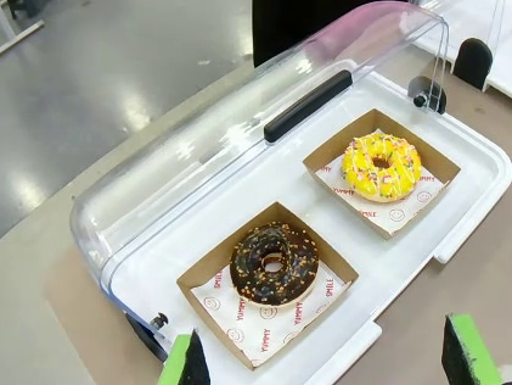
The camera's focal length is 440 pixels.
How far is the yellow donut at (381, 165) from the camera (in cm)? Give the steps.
Real span ≈ 9.3 cm
Edge pixels: (342, 167), (420, 167)
Apparent span = 420 - 342 = 78 px
Depth = focal length * real span / apparent span = 440 * 9.3 / 78 = 52.5 cm
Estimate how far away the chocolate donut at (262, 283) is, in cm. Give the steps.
Real span ≈ 9.2 cm
Edge pixels: (261, 304), (287, 224)
Apparent span = sqrt((287 - 261)^2 + (304 - 224)^2) = 84 px
Depth = focal length * real span / apparent span = 440 * 9.2 / 84 = 48.2 cm
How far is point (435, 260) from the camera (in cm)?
47.9
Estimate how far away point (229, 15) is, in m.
2.283
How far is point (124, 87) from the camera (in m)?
2.005
